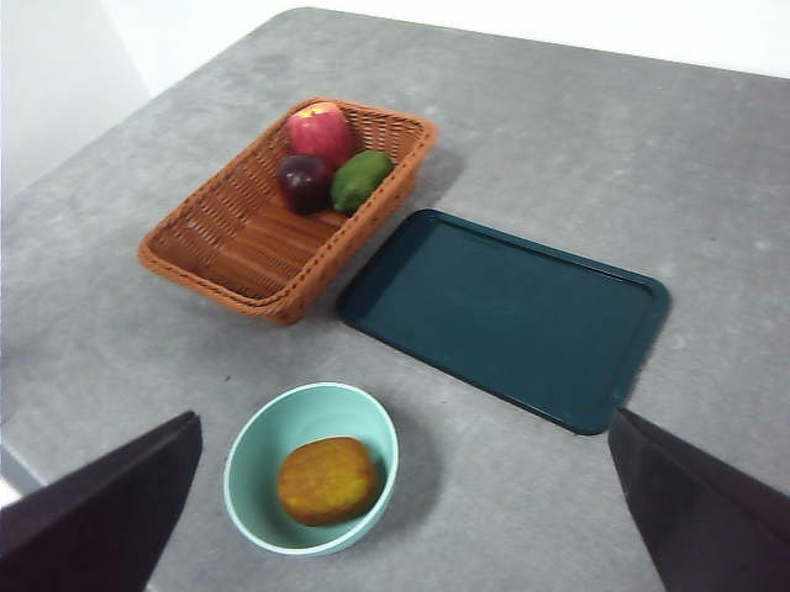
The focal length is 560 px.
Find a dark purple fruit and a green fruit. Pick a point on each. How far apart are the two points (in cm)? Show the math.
Dark purple fruit: pixel (303, 181), depth ≈ 57.0 cm
Green fruit: pixel (359, 181), depth ≈ 55.8 cm
Difference in the image plane ≈ 5.9 cm
Depth difference = 57.0 - 55.8 = 1.2 cm
Total distance = √(difference in the image plane² + depth difference²) = √(5.9² + 1.2²) = 6.0 cm
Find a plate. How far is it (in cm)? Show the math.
Position in the image: (506, 315)
Edges: (380, 247), (640, 368)
Size in the image = √((640 - 380)² + (368 - 247)²) = 287 px
Physical size ≈ 26.8 cm
Depth = focal length × physical size / size in the image = 560 × 26.8 / 287 = 52.3 cm
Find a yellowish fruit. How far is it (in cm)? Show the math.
Position in the image: (327, 479)
Edges: (278, 498), (375, 465)
Size in the image = √((375 - 278)² + (498 - 465)²) = 102 px
Physical size ≈ 6.9 cm
Depth = focal length × physical size / size in the image = 560 × 6.9 / 102 = 37.9 cm
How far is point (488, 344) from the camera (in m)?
0.476
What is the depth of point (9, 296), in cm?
62.0
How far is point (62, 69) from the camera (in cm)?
124.7
